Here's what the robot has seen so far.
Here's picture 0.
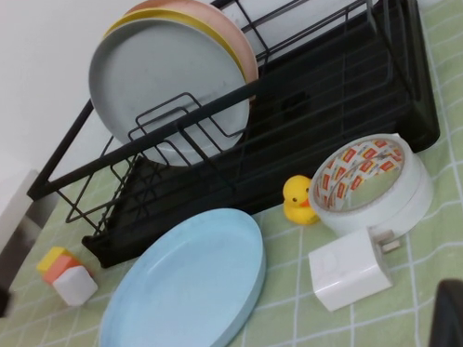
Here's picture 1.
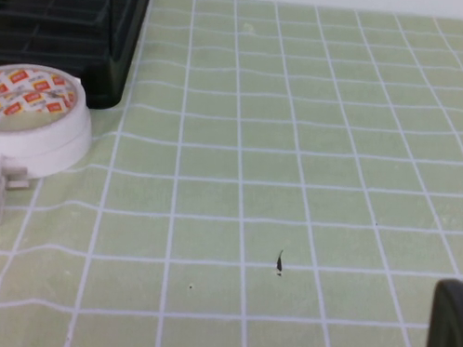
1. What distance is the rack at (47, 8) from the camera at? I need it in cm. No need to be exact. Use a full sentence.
The depth at the rack at (47, 8) is 57 cm.
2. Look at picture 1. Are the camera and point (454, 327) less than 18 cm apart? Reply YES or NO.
YES.
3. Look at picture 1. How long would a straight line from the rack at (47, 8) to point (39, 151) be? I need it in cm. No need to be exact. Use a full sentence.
A string stretched from the rack at (47, 8) to point (39, 151) would measure 22 cm.
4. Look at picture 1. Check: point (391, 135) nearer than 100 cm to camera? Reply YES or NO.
YES.
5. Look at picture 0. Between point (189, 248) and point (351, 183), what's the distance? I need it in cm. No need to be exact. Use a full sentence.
The distance separating point (189, 248) and point (351, 183) is roughly 17 cm.
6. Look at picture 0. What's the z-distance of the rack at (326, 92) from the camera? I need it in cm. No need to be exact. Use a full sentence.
The rack at (326, 92) lies at roughly 62 cm from the camera.
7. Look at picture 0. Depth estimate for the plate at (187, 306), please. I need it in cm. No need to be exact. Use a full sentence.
The depth of the plate at (187, 306) is 51 cm.
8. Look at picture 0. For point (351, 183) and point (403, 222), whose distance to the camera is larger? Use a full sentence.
Comparing point (351, 183) with point (403, 222), the object at greater depth is point (351, 183).
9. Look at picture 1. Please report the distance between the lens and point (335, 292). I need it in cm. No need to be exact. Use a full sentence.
Relative to the camera, point (335, 292) sits at a depth of 38 cm.
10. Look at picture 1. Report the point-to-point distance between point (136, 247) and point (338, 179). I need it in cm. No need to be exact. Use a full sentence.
The straight-line distance between point (136, 247) and point (338, 179) is 17 cm.
